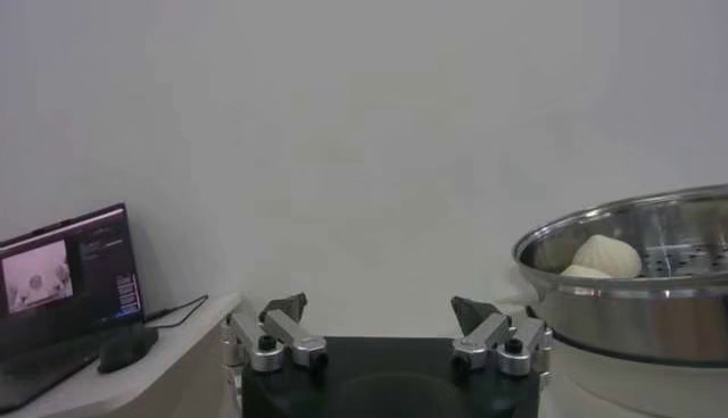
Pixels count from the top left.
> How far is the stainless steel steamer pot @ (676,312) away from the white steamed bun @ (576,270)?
18.3 centimeters.
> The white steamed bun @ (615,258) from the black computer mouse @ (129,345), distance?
68.5 centimeters.
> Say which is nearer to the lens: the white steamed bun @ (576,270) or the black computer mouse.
The white steamed bun.
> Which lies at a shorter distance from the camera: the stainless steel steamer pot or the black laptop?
The stainless steel steamer pot.
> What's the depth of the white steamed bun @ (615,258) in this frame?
45.7 centimeters.
